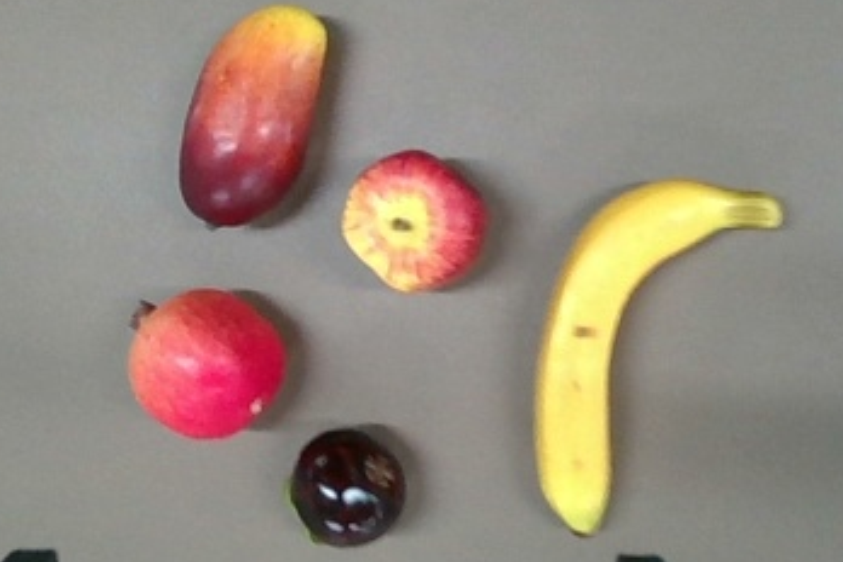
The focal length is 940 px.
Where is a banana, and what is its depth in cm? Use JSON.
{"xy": [660, 219], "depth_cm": 45.2}
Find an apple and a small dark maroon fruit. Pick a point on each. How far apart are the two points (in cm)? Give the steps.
Apple: pixel (413, 224), depth ≈ 44.5 cm
Small dark maroon fruit: pixel (347, 478), depth ≈ 47.2 cm
Difference in the image plane ≈ 13.1 cm
Depth difference = 47.2 - 44.5 = 2.7 cm
Total distance = sqrt(difference in the image plane^2 + depth difference^2) = sqrt(13.1^2 + 2.7^2) = 13.4 cm
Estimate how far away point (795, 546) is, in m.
0.47
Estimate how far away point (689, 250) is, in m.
0.48
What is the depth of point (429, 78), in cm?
50.6
